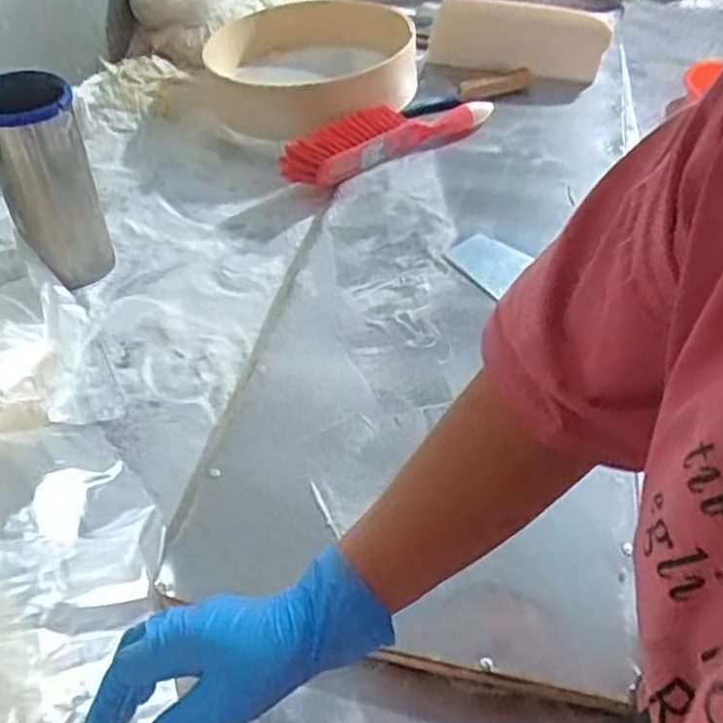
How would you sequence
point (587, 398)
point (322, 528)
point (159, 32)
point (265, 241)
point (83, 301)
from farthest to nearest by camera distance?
point (159, 32)
point (265, 241)
point (83, 301)
point (322, 528)
point (587, 398)

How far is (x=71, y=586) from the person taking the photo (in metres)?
0.529

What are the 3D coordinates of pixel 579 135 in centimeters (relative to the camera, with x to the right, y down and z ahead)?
(31.1, -32.3, 105.8)

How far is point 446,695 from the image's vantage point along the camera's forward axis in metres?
0.510

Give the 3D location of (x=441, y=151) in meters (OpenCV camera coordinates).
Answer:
(0.108, -0.285, 1.008)

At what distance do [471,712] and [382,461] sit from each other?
0.705 ft

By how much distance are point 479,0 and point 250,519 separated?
97.0 centimetres

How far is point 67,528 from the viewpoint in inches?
22.65

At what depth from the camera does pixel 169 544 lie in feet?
1.892

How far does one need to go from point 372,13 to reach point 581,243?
1.095 metres

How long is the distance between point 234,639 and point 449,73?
3.348ft

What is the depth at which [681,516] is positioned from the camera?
255 mm

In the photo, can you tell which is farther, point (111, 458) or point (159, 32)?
point (159, 32)

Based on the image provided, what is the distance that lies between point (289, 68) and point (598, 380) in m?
1.013

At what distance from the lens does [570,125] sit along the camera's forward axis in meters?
1.077

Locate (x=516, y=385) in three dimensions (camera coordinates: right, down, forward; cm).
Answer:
(8.5, 1.3, 40.4)

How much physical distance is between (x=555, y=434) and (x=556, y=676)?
217 mm

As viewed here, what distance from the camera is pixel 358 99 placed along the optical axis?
1.264m

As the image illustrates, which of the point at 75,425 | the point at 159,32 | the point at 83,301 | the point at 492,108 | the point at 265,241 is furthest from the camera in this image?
the point at 159,32

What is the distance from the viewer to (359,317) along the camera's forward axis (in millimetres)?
770

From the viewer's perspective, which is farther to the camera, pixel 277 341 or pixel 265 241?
pixel 265 241

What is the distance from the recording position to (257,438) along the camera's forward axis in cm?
65.1

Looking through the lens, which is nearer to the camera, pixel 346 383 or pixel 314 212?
pixel 346 383
